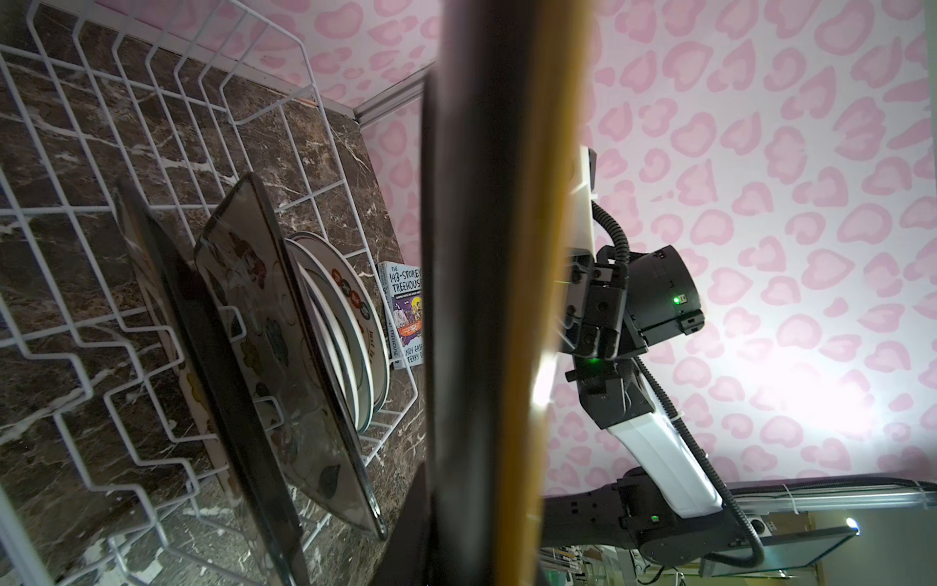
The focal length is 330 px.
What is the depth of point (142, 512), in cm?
26.0
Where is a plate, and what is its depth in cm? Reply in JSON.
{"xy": [376, 336], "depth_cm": 29.0}
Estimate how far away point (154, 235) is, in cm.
12.3
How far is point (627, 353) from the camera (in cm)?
30.0
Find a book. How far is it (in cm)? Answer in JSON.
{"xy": [401, 282], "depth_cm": 67.7}
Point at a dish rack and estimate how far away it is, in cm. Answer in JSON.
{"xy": [190, 181], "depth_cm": 35.5}
